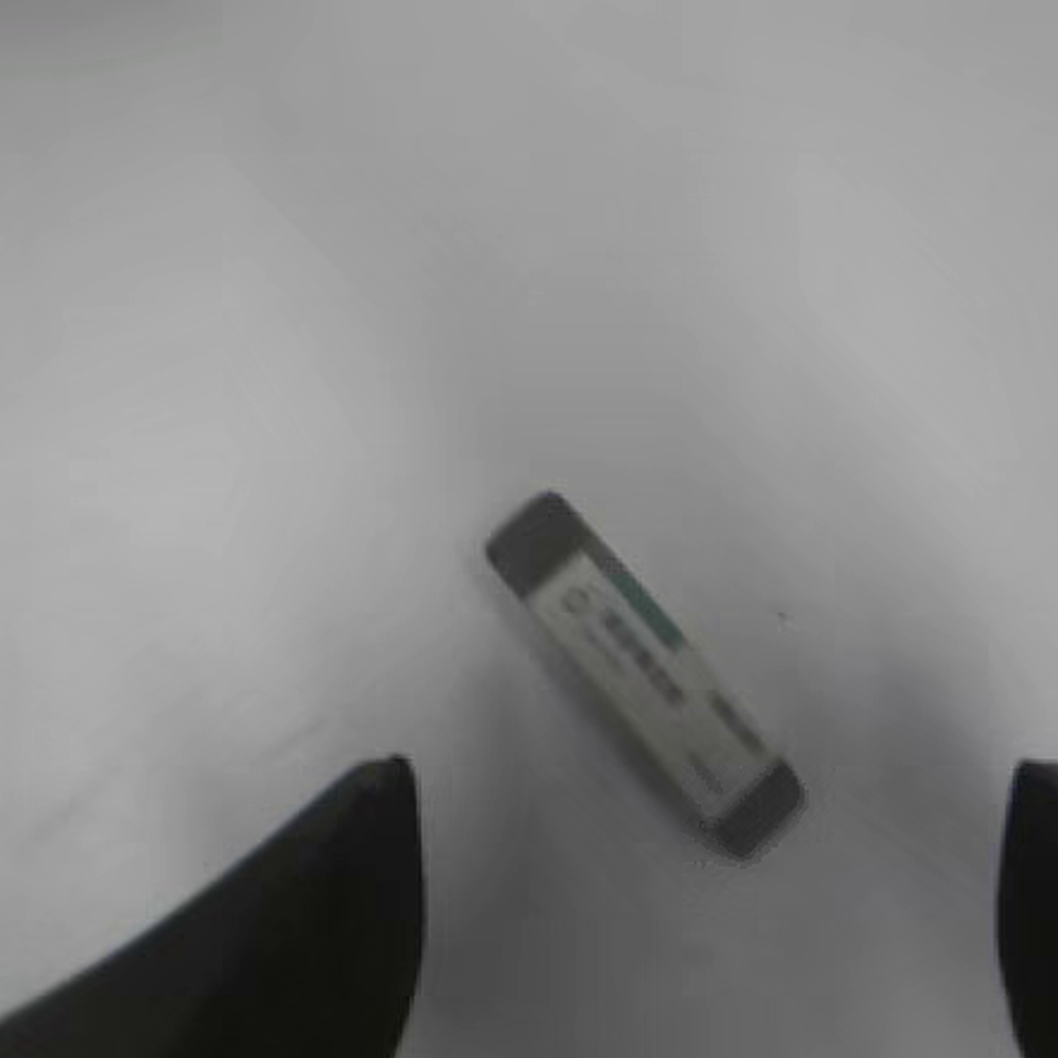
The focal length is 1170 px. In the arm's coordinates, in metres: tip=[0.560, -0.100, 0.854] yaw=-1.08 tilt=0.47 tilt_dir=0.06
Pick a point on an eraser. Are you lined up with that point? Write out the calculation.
Eraser: pixel (647, 673)
Spot straight below the gripper: (609, 775)
Gap right in the image ≈ 0.004 m
Gap up in the image ≈ 0.017 m
Image right, in the arm's axes = (cos(yaw), sin(yaw)) = (cos(-1.08), sin(-1.08)) = (0.471, -0.882)
Image up, in the arm's axes = (-sin(yaw), cos(yaw)) = (0.882, 0.471)
Move = gap right · image right + gap up · image up = 0.004 · (0.471, -0.882) + 0.017 · (0.882, 0.471) = (0.017, 0.004) m
Target = tip + move = (0.560, -0.100) + (0.017, 0.004) = (0.577, -0.096) m
Distance to move = √(0.017² + 0.004²) = 0.017 m
Lined up (within 0.02 m)? 0.017 < 0.02, so yes
